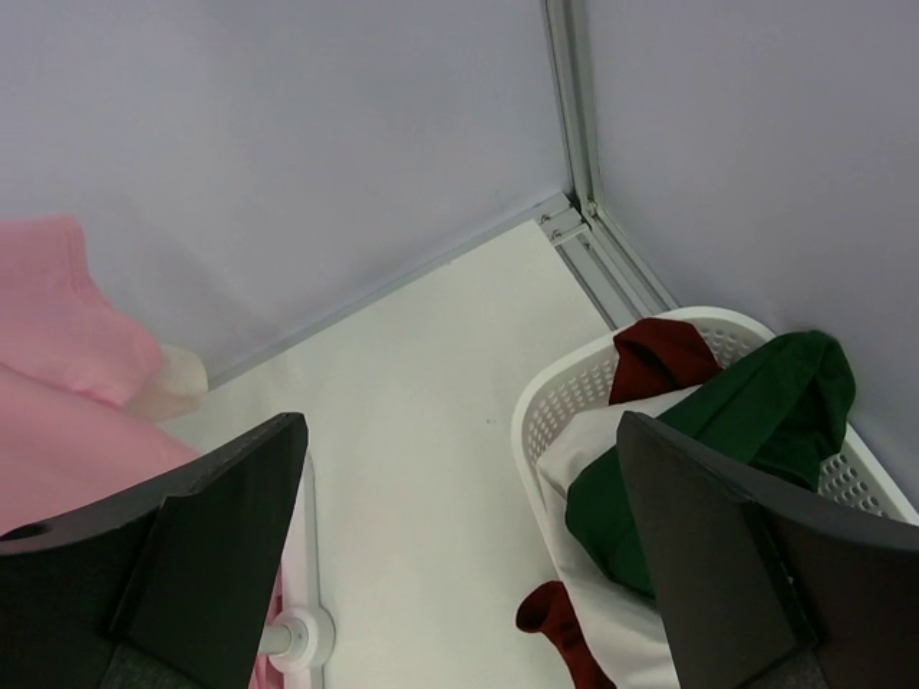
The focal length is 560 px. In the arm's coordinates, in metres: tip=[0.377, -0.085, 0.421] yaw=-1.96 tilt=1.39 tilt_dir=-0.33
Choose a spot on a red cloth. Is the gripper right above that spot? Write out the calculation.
Red cloth: at (547, 610)
Going straight down, the gripper lands at: (580, 575)
Gap right in the picture ≈ -0.031 m
Gap up in the picture ≈ -0.021 m
Picture right, in the arm's axes = (cos(yaw), sin(yaw)) = (cos(-1.96), sin(-1.96)) = (-0.379, -0.925)
Picture up, in the arm's axes = (-sin(yaw), cos(yaw)) = (0.925, -0.379)
Move = gap right · picture right + gap up · picture up = -0.031 · (-0.379, -0.925) + (-0.021) · (0.925, -0.379) = (-0.008, 0.037) m
Goal = tip + move = (0.377, -0.085) + (-0.008, 0.037) = (0.369, -0.048) m
Distance to move = √((-0.008)² + 0.037²) = 0.038 m
Lined up (within 0.02 m)? 0.038 ≥ 0.02, so no
